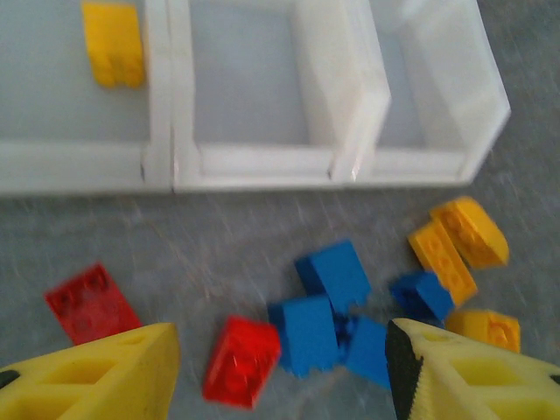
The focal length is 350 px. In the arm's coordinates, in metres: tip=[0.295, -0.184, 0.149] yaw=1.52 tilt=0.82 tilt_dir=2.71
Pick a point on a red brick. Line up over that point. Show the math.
Red brick: at (241, 361)
Where the gripper would land: (200, 325)
Error right in the picture: about 0.021 m
Error up in the picture: about -0.020 m
Picture right, in the arm's axes = (cos(yaw), sin(yaw)) = (cos(1.52), sin(1.52)) = (0.051, 0.999)
Picture up, in the arm's axes = (-sin(yaw), cos(yaw)) = (-0.999, 0.051)
Move = error right * picture right + error up * picture up = 0.021 * (0.051, 0.999) + (-0.020) * (-0.999, 0.051) = (0.021, 0.020) m
Goal = tip + move = (0.295, -0.184) + (0.021, 0.020) = (0.316, -0.164) m
Length of the move = sqrt(0.021^2 + 0.020^2) = 0.029 m
Lined up before moving (within 0.02 m)? 0.029 >= 0.02, so no
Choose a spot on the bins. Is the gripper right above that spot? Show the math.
Bins: at (263, 162)
Where the gripper would land: (200, 325)
Error right in the picture: about 0.027 m
Error up in the picture: about 0.098 m
Picture right, in the arm's axes = (cos(yaw), sin(yaw)) = (cos(1.52), sin(1.52)) = (0.051, 0.999)
Picture up, in the arm's axes = (-sin(yaw), cos(yaw)) = (-0.999, 0.051)
Move = error right * picture right + error up * picture up = 0.027 * (0.051, 0.999) + 0.098 * (-0.999, 0.051) = (-0.097, 0.032) m
Goal = tip + move = (0.295, -0.184) + (-0.097, 0.032) = (0.198, -0.152) m
Length of the move = sqrt((-0.097)^2 + 0.032^2) = 0.102 m
Lined up (within 0.02 m)? 0.102 >= 0.02, so no
